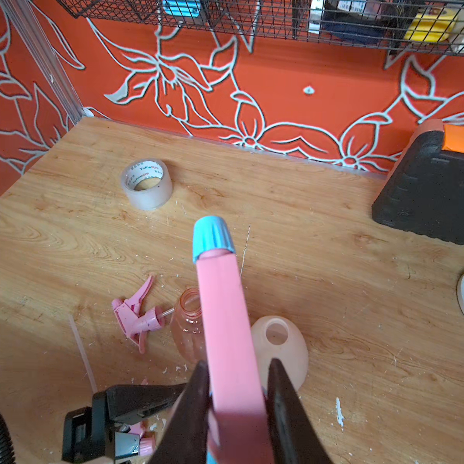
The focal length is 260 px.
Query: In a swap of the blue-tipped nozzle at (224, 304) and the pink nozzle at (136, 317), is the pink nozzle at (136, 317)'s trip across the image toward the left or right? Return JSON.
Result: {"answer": "right"}
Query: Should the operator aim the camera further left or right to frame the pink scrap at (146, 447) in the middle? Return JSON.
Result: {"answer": "left"}
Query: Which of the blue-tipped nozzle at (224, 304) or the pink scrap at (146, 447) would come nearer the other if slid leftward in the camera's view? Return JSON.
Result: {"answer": "the blue-tipped nozzle"}
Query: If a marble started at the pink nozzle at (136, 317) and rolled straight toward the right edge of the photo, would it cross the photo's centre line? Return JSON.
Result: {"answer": "yes"}
